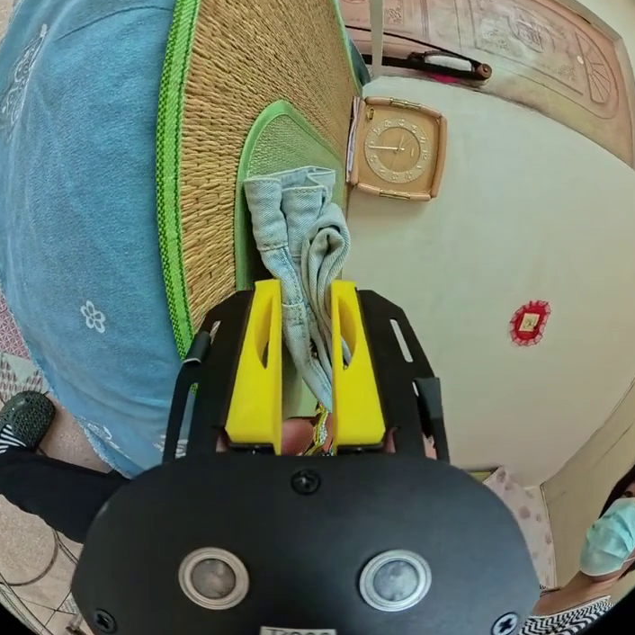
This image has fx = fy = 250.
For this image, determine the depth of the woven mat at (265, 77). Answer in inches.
7.2 inches
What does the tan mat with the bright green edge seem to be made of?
Woven straw or similar fibre
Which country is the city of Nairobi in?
Nairobi is in Kenya.
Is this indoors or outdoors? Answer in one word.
Indoors
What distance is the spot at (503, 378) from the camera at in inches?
57.4 inches
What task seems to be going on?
The gripper seems to be handling a piece of folded denim clothing.
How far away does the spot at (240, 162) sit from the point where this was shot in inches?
7.7 inches
